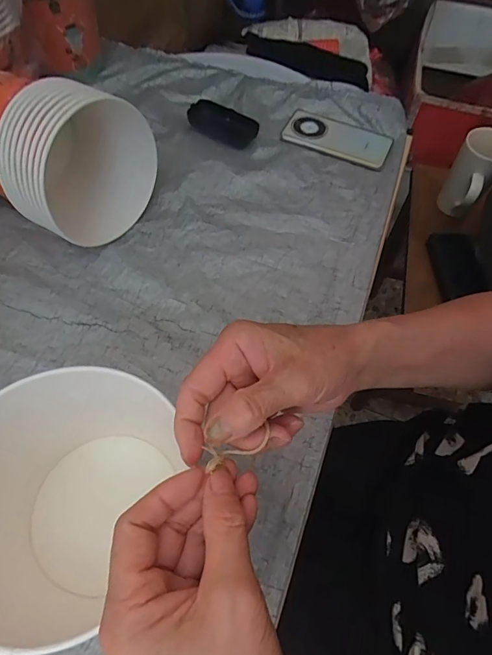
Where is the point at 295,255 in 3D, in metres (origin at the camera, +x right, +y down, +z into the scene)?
(0.062, -0.091, 0.520)

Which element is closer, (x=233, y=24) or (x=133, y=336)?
(x=133, y=336)

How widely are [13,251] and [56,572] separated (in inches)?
14.25

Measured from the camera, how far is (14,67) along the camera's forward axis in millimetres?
542

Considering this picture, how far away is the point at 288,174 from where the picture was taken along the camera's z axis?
1.920 ft

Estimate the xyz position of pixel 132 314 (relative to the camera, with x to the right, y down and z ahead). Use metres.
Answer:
(-0.129, -0.014, 0.468)

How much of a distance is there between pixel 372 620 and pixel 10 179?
1.769 feet

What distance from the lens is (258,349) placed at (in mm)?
259

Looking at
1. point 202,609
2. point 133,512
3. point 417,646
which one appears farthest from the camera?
point 417,646

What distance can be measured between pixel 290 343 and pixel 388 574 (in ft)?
0.833

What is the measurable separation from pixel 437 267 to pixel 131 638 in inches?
27.23

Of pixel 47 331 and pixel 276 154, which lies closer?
pixel 47 331

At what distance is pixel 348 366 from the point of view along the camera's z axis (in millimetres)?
264

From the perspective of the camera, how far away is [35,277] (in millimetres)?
486

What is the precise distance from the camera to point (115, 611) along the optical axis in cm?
18.5

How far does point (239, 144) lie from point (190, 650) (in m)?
0.601

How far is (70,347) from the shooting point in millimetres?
444

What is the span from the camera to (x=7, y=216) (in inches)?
20.70

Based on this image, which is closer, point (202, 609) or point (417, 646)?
point (202, 609)

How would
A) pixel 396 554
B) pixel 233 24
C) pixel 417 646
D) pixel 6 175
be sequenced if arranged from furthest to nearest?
1. pixel 233 24
2. pixel 6 175
3. pixel 396 554
4. pixel 417 646

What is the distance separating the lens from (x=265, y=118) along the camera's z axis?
64.2 cm

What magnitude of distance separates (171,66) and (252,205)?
33.0 cm

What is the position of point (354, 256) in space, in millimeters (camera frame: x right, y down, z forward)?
(139, -91, 522)
